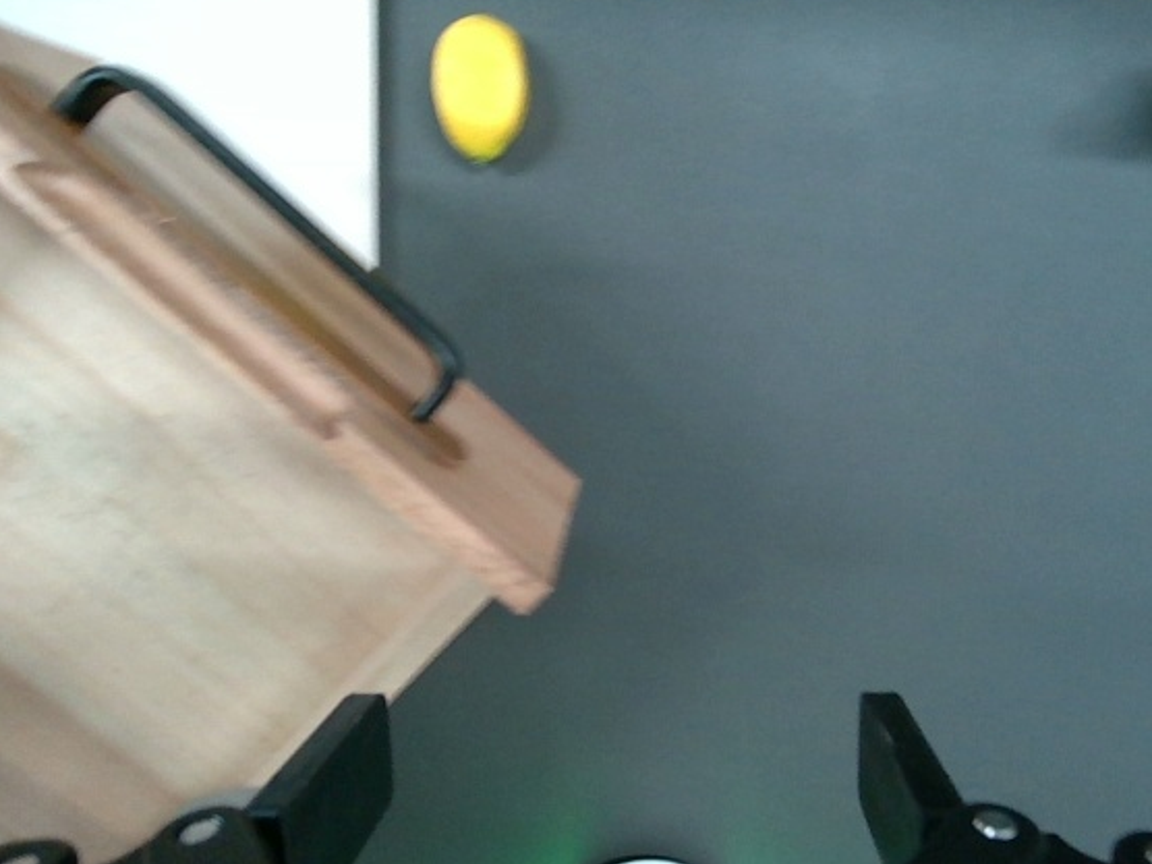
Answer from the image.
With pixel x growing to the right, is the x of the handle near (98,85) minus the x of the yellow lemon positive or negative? negative
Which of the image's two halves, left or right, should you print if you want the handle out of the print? right
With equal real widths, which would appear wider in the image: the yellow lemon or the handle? the handle
